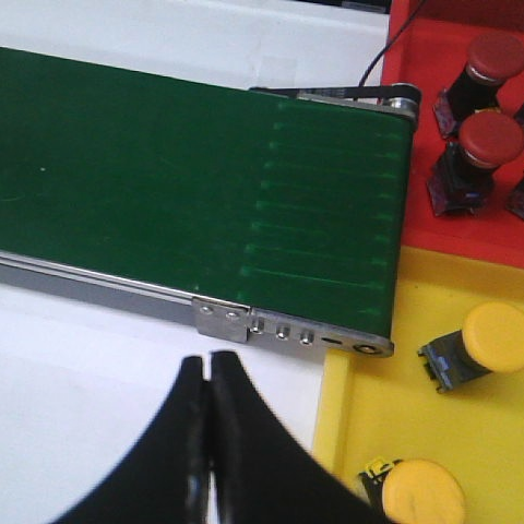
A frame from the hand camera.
In this picture, the red button located at (493, 139) is left of the gripper or right? Tell me briefly.
Right, judging by the image.
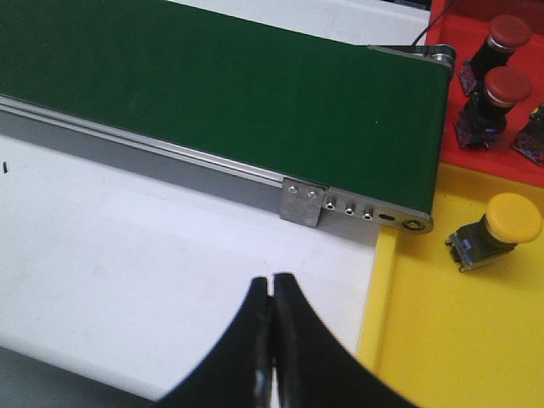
In this picture, the red button located at (511, 31) is left of the gripper or right? Tell me briefly.
Right, judging by the image.
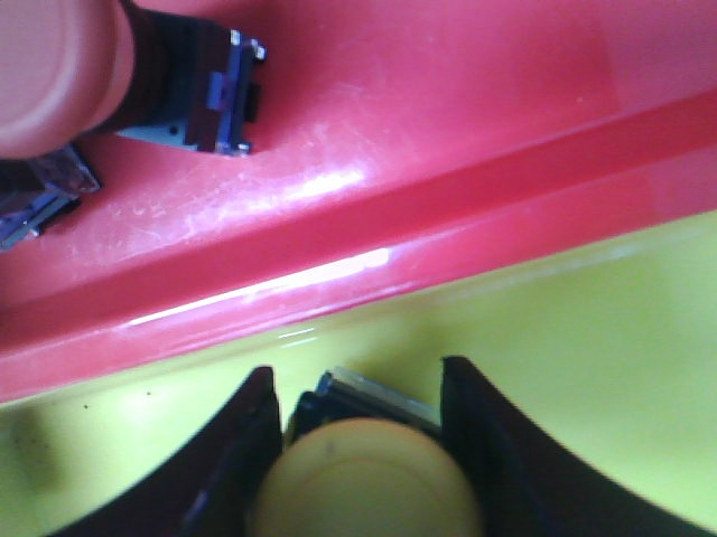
In this picture, the red tray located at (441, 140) is left of the gripper or right? Tell me briefly.
Right, judging by the image.
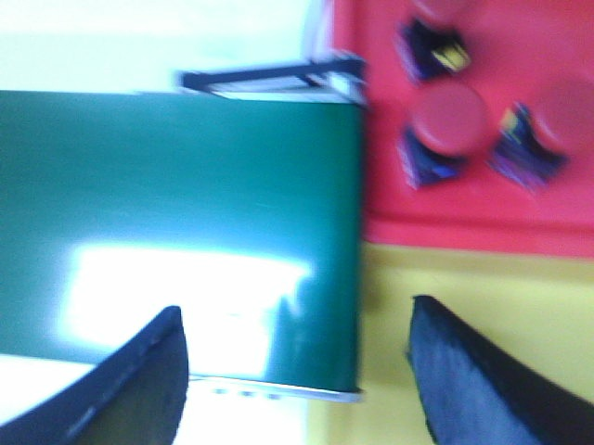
In this picture, the red tray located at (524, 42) is left of the gripper or right? Tell me briefly.
Right, judging by the image.
